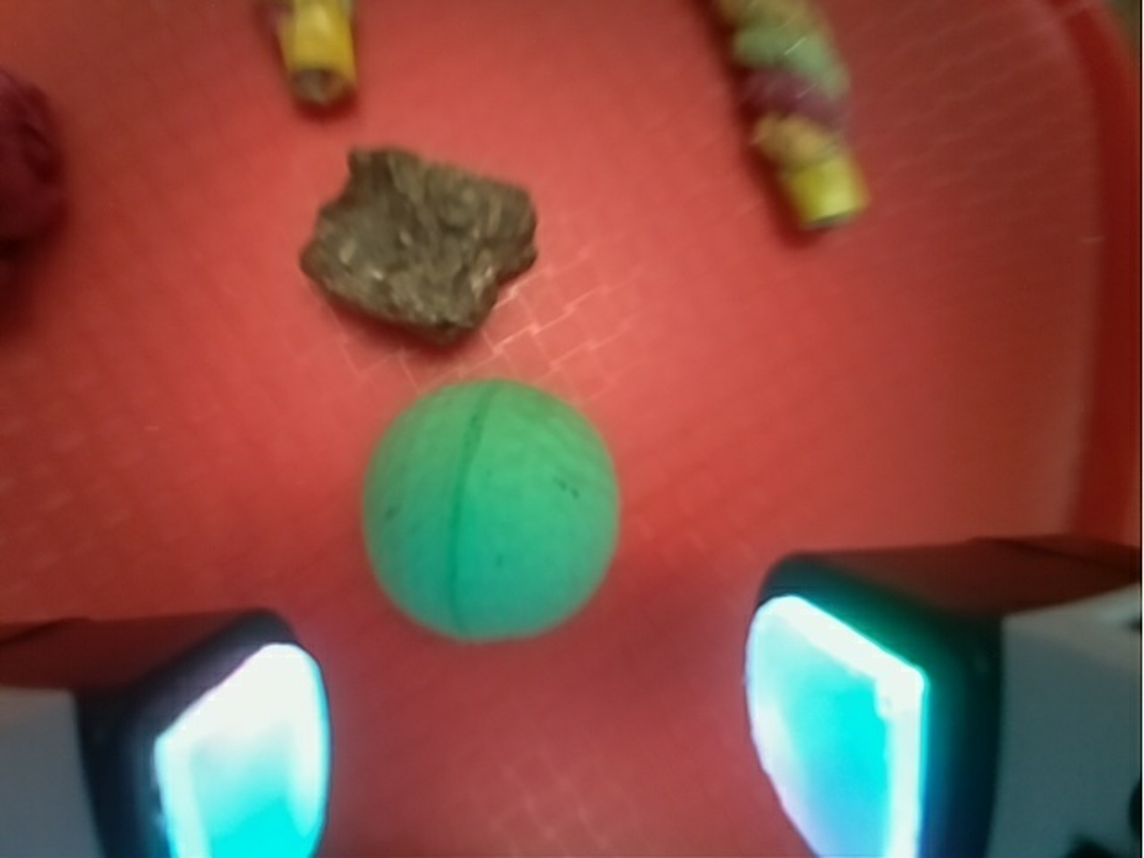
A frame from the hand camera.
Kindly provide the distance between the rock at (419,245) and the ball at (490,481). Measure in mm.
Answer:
Around 37 millimeters
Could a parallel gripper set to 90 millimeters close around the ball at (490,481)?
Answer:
Yes
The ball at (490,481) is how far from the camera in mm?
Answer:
Around 76 millimeters
